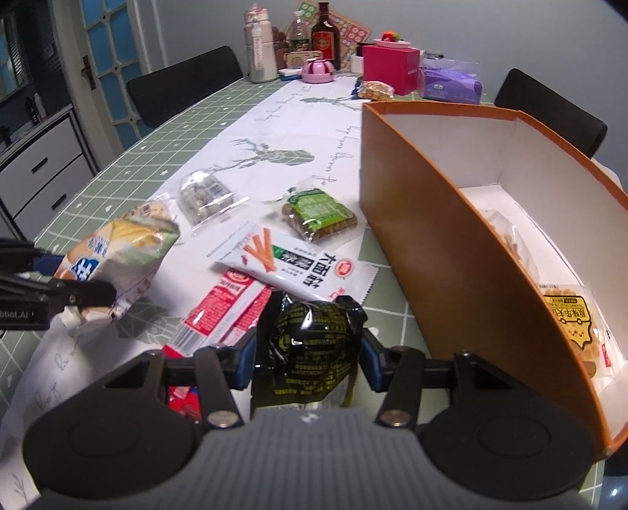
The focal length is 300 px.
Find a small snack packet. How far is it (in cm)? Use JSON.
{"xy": [273, 257], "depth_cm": 25.0}
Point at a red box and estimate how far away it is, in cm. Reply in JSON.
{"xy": [393, 66], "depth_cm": 56.3}
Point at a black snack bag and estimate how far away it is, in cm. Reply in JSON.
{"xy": [308, 342], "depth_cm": 11.8}
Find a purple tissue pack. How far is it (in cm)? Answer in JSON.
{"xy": [450, 80], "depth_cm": 53.6}
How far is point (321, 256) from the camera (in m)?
0.253
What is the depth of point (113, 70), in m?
1.122
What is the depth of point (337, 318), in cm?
12.6
